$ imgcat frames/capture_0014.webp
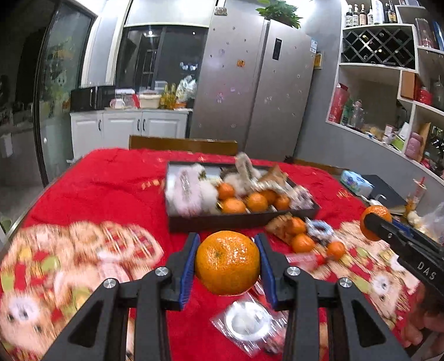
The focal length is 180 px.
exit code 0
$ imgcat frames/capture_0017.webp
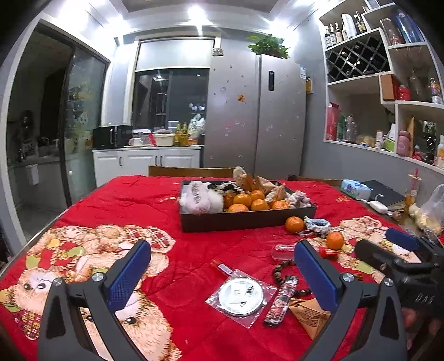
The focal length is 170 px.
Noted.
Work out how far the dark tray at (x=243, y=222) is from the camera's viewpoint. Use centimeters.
33.1 cm

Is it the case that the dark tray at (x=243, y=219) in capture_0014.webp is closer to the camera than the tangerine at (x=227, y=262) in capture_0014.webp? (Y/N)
N

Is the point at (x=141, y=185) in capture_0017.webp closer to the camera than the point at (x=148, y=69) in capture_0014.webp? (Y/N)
Y

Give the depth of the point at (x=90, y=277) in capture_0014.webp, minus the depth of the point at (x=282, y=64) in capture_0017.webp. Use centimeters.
-99.9 cm

